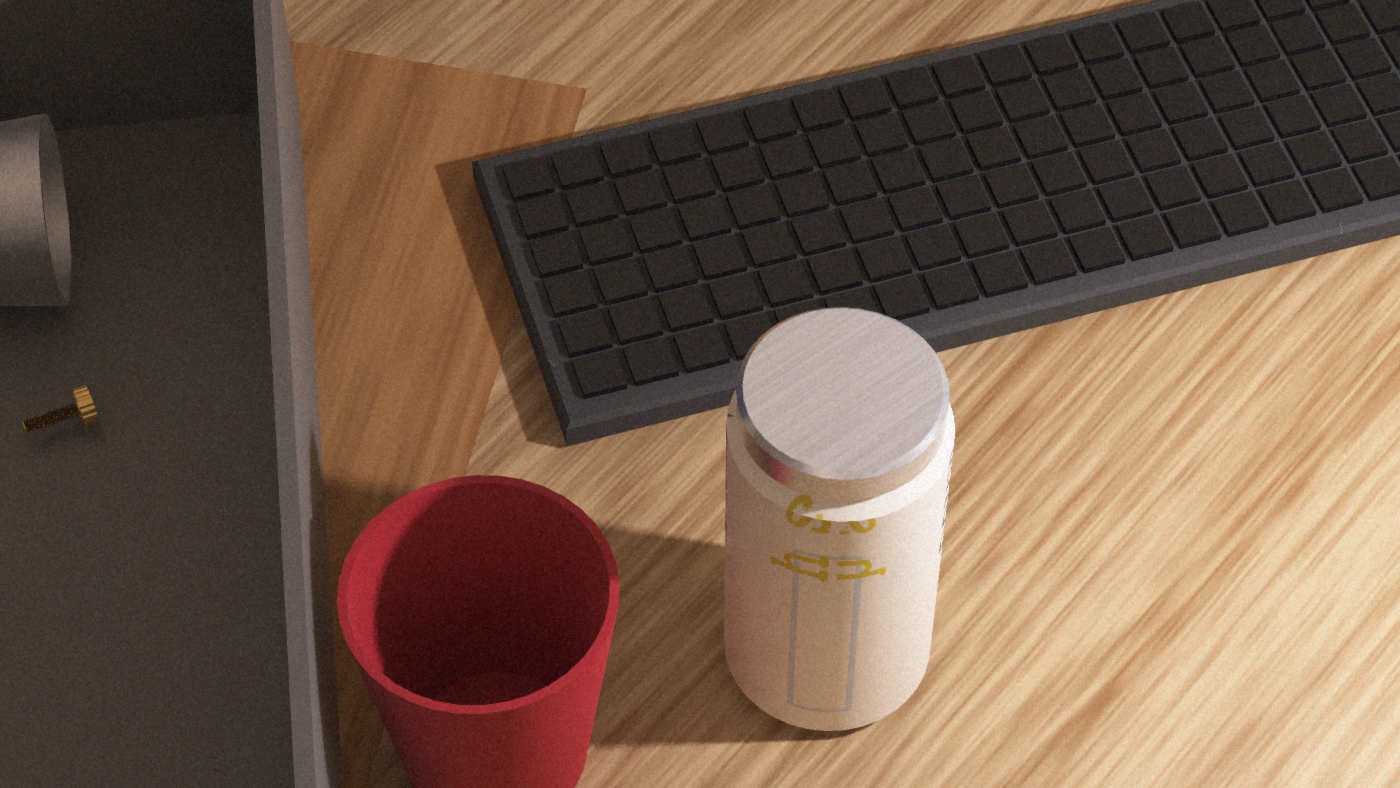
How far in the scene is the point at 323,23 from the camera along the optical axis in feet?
3.97

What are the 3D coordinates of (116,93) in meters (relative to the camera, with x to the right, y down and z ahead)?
(-0.222, -0.114, 1.159)

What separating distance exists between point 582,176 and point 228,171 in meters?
0.14

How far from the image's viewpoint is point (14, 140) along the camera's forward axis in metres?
1.08

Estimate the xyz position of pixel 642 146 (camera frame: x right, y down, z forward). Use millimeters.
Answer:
(-22, -93, 1149)

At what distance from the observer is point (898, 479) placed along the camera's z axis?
0.91 meters

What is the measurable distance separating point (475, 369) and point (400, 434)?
3.9 cm

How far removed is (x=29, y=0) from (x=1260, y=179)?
1.505 ft

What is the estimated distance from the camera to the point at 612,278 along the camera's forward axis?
1112 millimetres

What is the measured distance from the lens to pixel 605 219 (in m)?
1.13

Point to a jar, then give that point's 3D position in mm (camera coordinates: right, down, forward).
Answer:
(835, 516), at (40, 37, 912)

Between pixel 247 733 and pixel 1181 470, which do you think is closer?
pixel 247 733

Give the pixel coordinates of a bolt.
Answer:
(55, 416)

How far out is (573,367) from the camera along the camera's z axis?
109.0cm

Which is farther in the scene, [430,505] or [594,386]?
[594,386]

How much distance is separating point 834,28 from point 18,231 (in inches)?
13.17

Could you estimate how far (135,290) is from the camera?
1126 mm

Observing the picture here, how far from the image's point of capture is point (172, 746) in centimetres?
101.3
